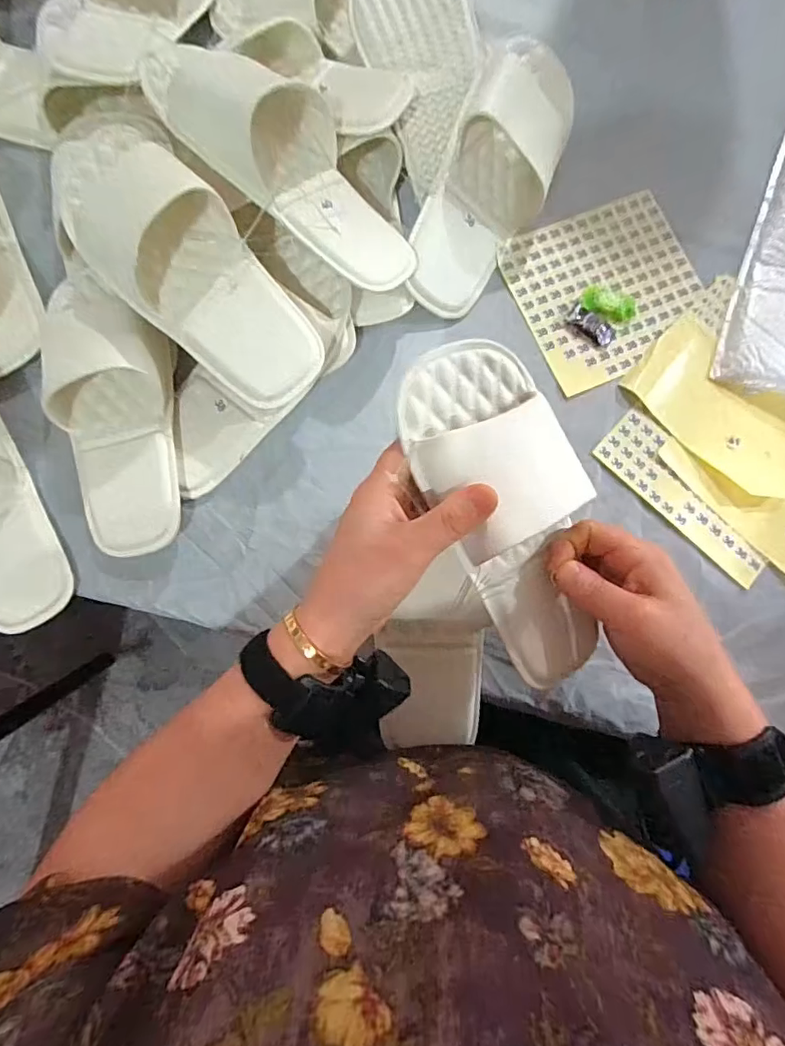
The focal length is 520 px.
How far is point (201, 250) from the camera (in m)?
0.349
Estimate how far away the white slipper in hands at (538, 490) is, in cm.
31.8
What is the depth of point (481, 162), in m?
0.413
